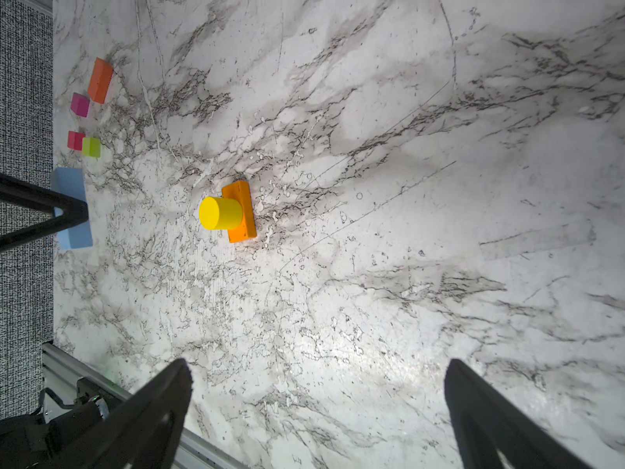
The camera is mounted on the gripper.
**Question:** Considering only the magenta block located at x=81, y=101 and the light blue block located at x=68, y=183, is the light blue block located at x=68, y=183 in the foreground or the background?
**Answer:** the foreground

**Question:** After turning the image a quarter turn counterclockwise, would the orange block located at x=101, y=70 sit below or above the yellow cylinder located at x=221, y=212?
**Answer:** below

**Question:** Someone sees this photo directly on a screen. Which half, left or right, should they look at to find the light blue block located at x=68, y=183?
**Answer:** left

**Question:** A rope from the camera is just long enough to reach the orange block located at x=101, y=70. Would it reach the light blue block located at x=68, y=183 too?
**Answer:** yes

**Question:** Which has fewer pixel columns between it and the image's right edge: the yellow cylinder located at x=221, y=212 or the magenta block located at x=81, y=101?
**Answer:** the yellow cylinder

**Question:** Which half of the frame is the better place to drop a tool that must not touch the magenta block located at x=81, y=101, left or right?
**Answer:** right

